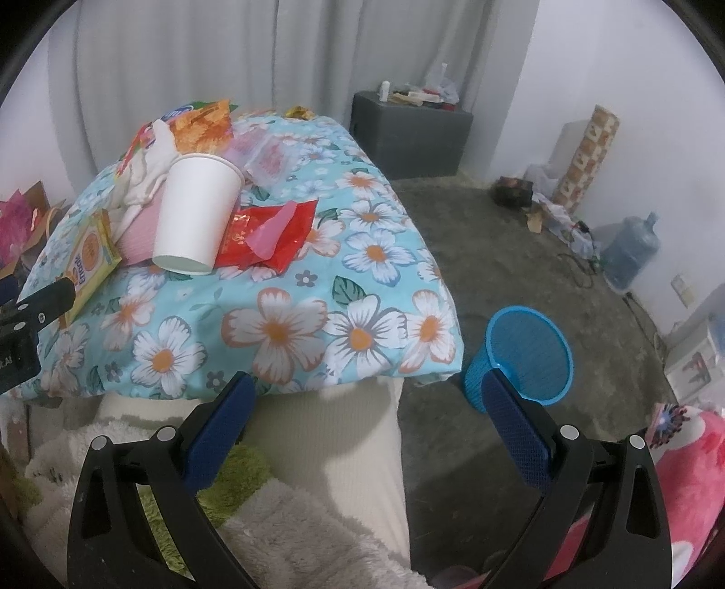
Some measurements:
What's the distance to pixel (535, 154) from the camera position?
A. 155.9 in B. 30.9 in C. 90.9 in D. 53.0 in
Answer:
D
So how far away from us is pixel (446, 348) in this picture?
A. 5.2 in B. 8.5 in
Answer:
B
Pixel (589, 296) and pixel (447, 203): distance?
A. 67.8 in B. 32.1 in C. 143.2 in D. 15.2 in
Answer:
B
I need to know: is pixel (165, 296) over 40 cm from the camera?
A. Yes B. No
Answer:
B
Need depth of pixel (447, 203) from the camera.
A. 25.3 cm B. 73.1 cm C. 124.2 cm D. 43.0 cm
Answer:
C
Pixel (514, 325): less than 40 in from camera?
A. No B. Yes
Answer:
B
